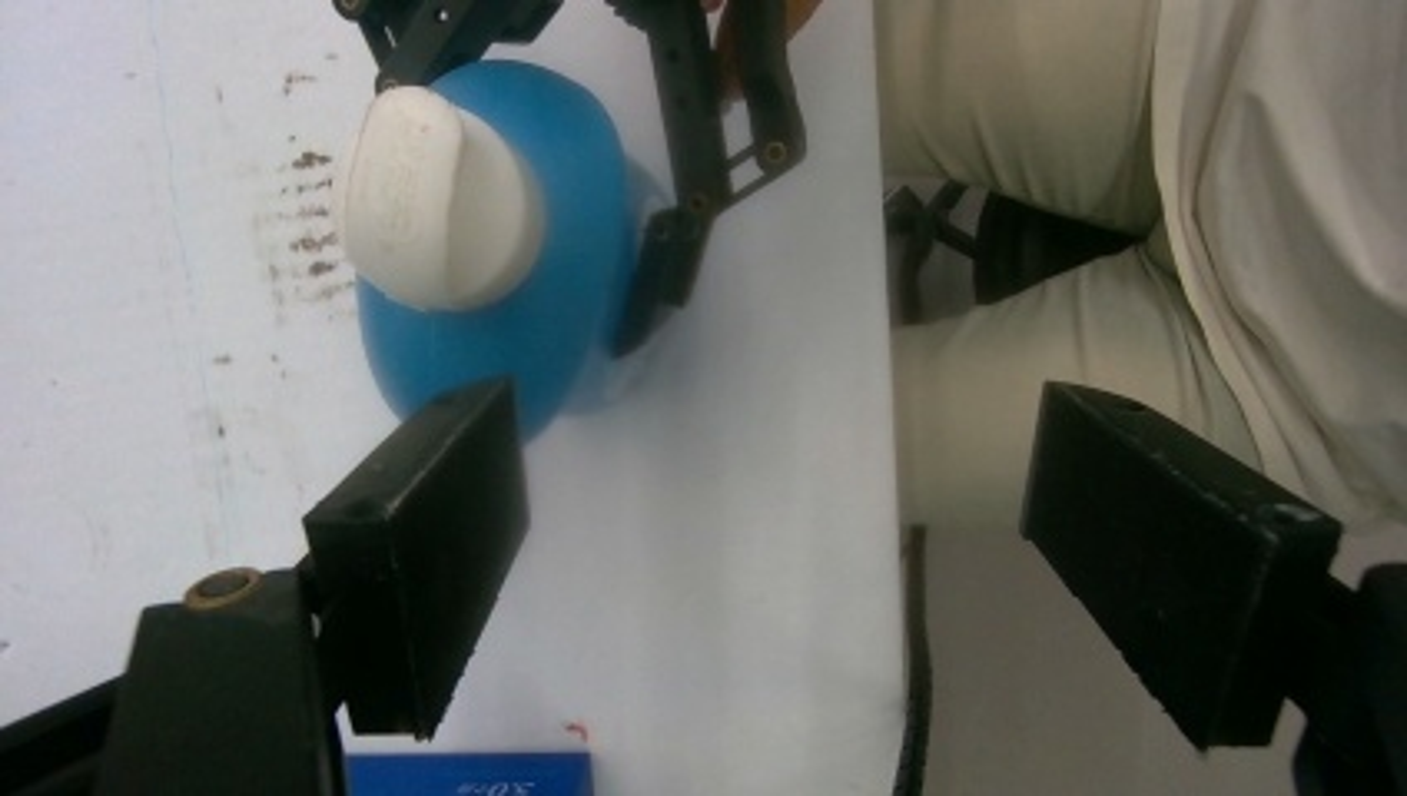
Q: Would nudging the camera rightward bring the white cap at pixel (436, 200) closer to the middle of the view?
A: no
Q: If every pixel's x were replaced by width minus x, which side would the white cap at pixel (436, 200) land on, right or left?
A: right
